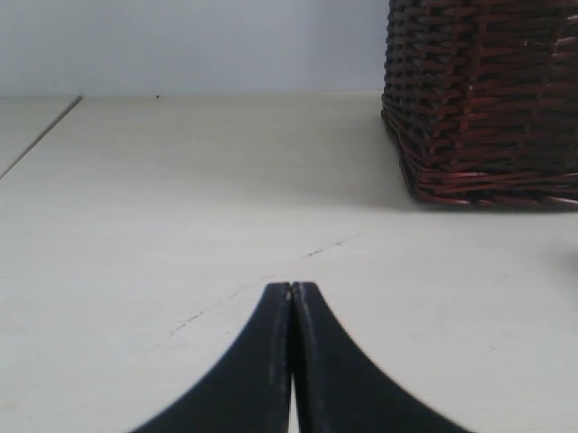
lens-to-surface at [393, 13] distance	468 millimetres
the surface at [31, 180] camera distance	505 millimetres
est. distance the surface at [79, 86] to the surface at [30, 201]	286 millimetres
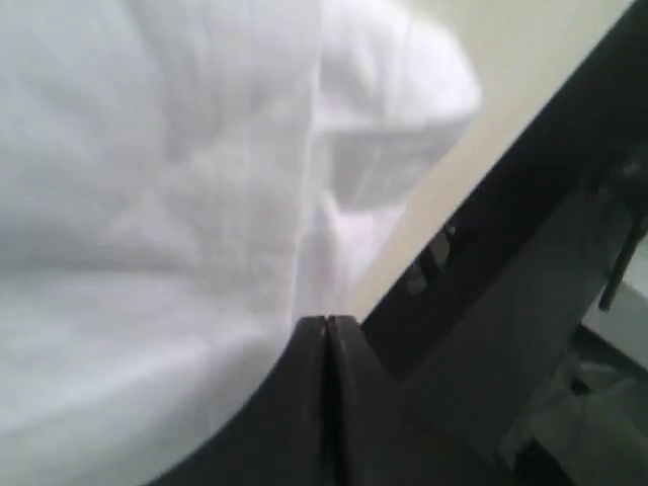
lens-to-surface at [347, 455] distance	66 millimetres
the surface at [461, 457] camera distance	64 millimetres
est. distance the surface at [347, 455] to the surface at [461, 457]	14 millimetres
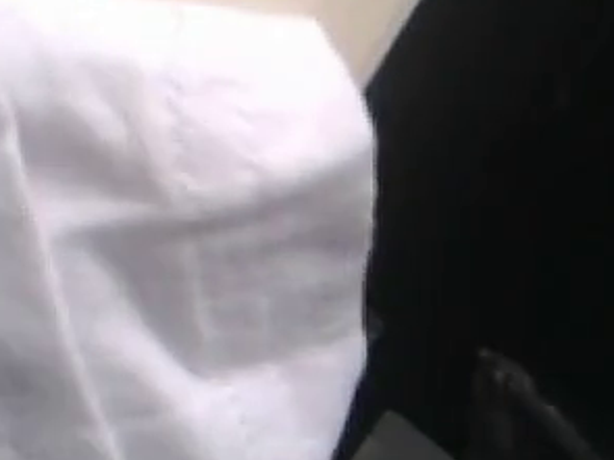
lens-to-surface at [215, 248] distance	126 millimetres
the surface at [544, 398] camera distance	107 millimetres
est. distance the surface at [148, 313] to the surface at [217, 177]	21 millimetres
